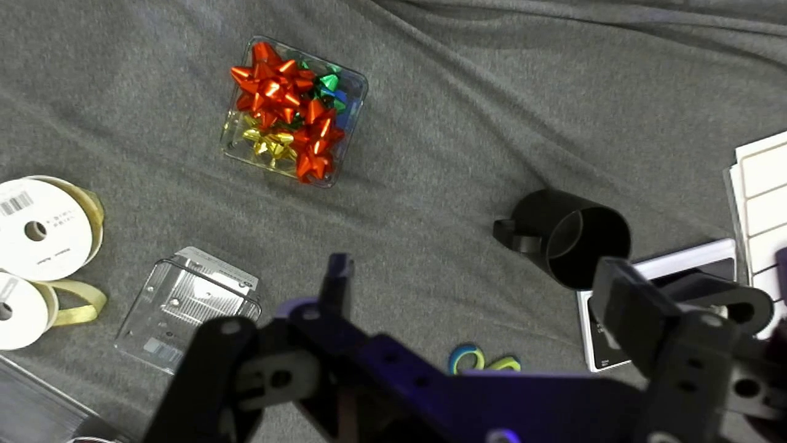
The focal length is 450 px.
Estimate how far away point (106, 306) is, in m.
0.471
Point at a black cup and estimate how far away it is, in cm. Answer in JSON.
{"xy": [586, 229], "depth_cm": 44.8}
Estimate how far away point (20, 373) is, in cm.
47.5
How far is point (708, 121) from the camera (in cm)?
46.7
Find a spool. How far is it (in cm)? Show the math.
Pixel: (50, 211)
Endpoints: (51, 177), (51, 280)
Span in the image = 280 - 177 = 103 px
Actual span ~ 10.0 cm
Depth = focal length * actual span / span in the image = 450 * 10.0 / 103 = 43.7 cm
